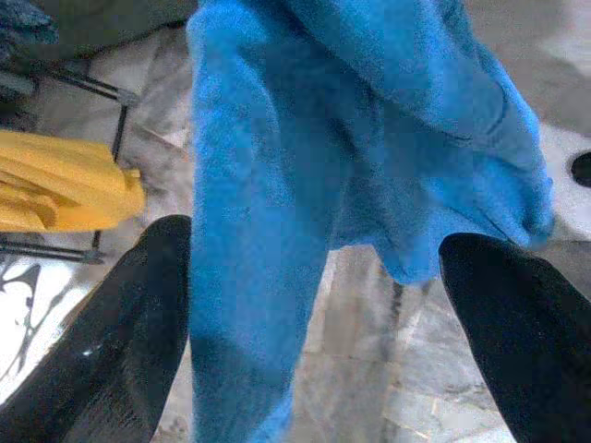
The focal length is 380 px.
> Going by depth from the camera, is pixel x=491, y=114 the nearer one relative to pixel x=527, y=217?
yes
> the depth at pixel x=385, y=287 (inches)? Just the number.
30
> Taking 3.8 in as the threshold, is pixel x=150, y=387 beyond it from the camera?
no
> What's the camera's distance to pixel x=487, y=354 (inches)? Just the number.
3
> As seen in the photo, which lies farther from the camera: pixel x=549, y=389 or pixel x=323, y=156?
pixel x=323, y=156
